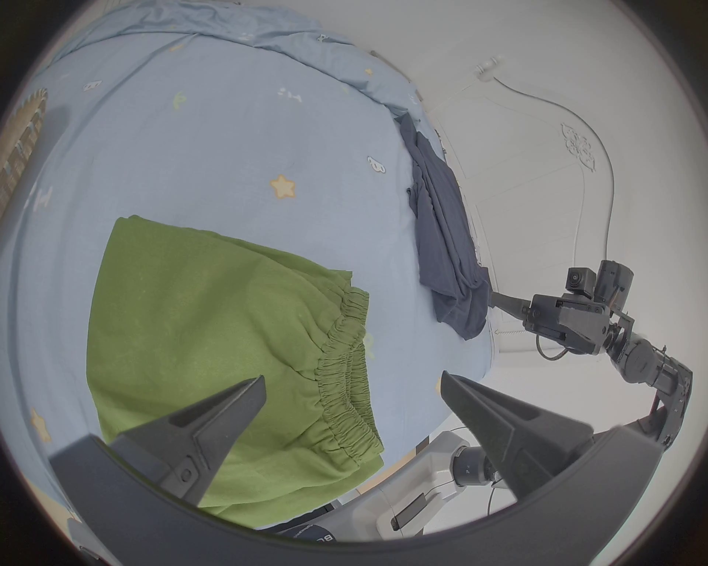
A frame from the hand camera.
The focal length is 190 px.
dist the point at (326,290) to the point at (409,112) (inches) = 29
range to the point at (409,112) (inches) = 20
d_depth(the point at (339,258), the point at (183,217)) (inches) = 4
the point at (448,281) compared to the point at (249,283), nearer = point at (249,283)
